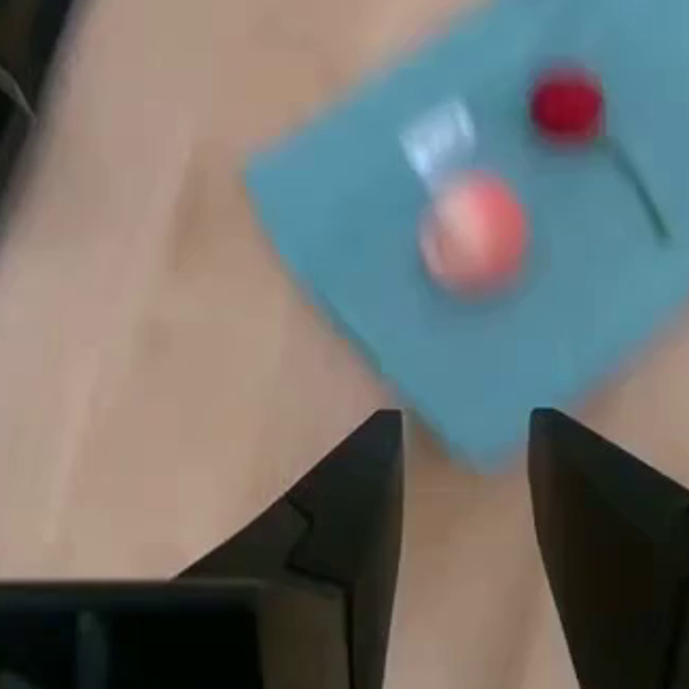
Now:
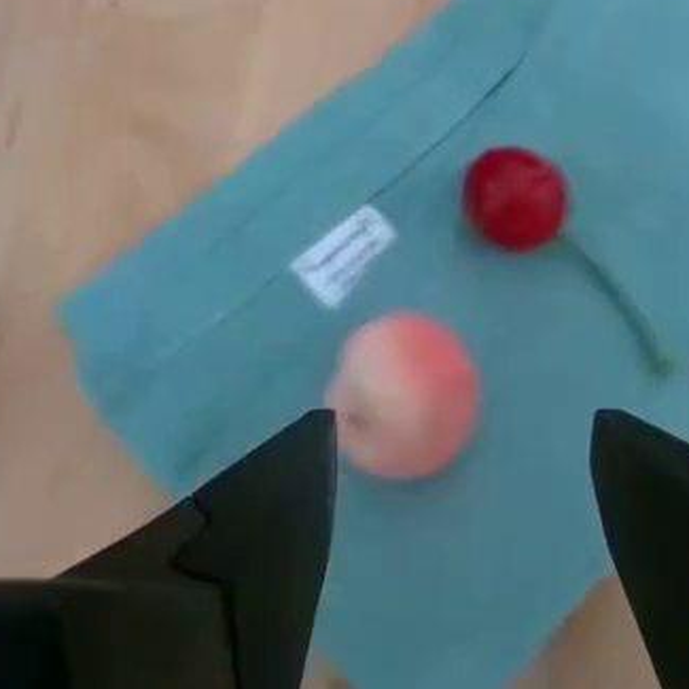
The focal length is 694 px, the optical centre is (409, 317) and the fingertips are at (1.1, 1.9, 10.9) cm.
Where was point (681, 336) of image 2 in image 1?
[685, 214]
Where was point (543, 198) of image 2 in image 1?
[587, 105]
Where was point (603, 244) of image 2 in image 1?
[631, 143]
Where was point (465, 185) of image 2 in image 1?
[529, 91]
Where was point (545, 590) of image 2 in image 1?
[566, 375]
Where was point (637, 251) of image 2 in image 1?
[656, 150]
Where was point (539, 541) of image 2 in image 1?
[565, 345]
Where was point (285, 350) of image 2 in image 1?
[394, 199]
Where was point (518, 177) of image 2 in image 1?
[568, 86]
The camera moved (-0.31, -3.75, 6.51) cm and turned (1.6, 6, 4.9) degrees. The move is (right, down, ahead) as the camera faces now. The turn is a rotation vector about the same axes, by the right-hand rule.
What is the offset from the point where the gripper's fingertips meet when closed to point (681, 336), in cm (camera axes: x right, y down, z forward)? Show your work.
Match in image 1: (685, 214)
Lens distortion: small
Corrected for the turn = (685, 214) rotated by (-1.6, -6, -4.9) degrees = (595, 218)
Parallax in y = 218 - 336 = -118 px
Pixels from centre = 218 - 317 = -99 px
Depth = (focal length × move down - pixels from centre × move ahead) / parallax = (694 × (-3.75) - (-99) × 6.51) / (-118) = (-2602.5 - (-644.49)) / (-118) = -1958.01 / (-118) = 16.6 cm
Right of the camera = (x - centre x) × depth / focal length = (681 - 409) × 16.6 / 694 = 6.5 cm
Down from the camera = (y - centre y) × depth / focal length = (336 - 317) × 16.6 / 694 = 0.5 cm
Offset = (right, down, depth) - fingertips = (6.5, 0.5, 16.6) - (1.1, 1.9, 10.9) = (5.4, -1.4, 5.7) cm
Between the fingers? no
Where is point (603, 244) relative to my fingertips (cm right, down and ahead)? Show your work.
Match in image 1: (631, 143)
Lens distortion: small
Corrected for the turn = (631, 143) rotated by (-1.6, -6, -4.9) degrees = (538, 153)
Parallax in y = 153 - 244 = -91 px
Pixels from centre = 153 - 317 = -164 px
Depth = (focal length × move down - pixels from centre × move ahead) / parallax = (694 × (-3.75) - (-164) × 6.51) / (-91) = (-2602.5 - (-1067.64)) / (-91) = -1534.86 / (-91) = 16.9 cm
Right of the camera = (x - centre x) × depth / focal length = (603 - 409) × 16.9 / 694 = 4.7 cm
Down from the camera = (y - centre y) × depth / focal length = (244 - 317) × 16.9 / 694 = -1.8 cm
Offset = (right, down, depth) - fingertips = (4.7, -1.8, 16.9) - (1.1, 1.9, 10.9) = (3.6, -3.7, 6.0) cm
Between the fingers? no
